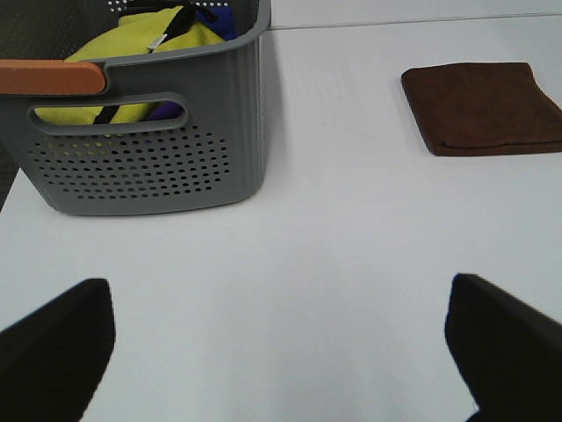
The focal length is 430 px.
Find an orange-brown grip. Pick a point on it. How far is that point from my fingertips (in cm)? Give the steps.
Where the fingertips would meet: at (279, 305), depth ≈ 12.1 cm
Orange-brown grip: at (53, 77), depth ≈ 28.3 cm
Ahead = object depth − fingertip depth = 28.3 − 12.1 = 16.2 cm
Right of the fingertips ≈ -14.6 cm
Down from the fingertips ≈ -10.5 cm
Distance = √(ahead² + right² + down²) = √(16.2² + (-14.6)² + (-10.5)²) = 24.2 cm
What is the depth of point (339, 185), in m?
0.453
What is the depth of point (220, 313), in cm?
36.7
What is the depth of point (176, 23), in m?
0.469
